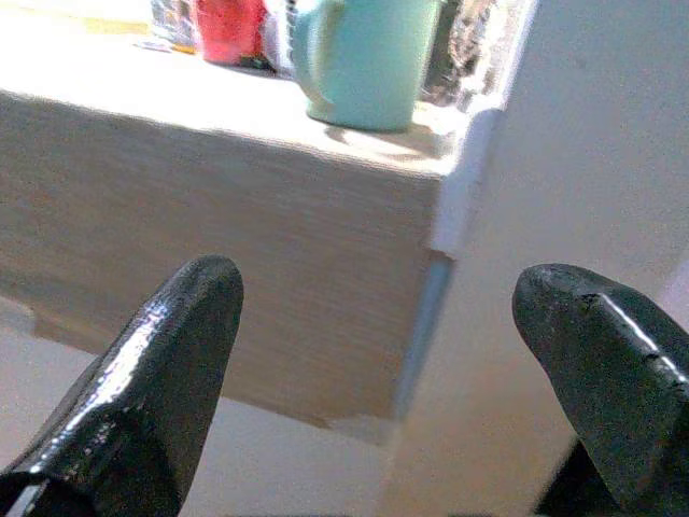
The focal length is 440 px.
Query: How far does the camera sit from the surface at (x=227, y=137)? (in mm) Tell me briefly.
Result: About 210 mm from the camera.
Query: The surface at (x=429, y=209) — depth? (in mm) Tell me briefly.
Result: Its depth is about 199 mm.
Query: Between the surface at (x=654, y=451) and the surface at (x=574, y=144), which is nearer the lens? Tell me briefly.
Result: The surface at (x=654, y=451) is closest.
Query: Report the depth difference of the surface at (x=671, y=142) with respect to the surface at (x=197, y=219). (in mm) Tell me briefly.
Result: About -70 mm.
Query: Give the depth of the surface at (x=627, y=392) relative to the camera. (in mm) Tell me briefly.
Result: The camera is 68 mm from the surface at (x=627, y=392).
